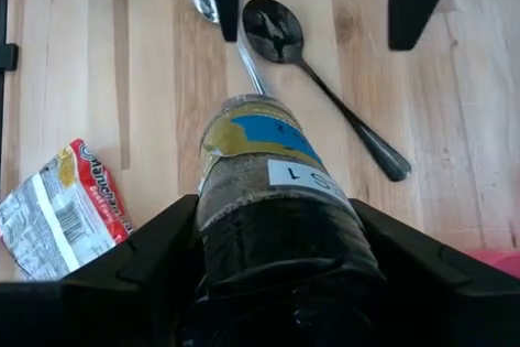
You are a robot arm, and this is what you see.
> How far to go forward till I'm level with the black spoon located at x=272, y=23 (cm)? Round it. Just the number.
19
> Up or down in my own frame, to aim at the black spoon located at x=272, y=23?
up
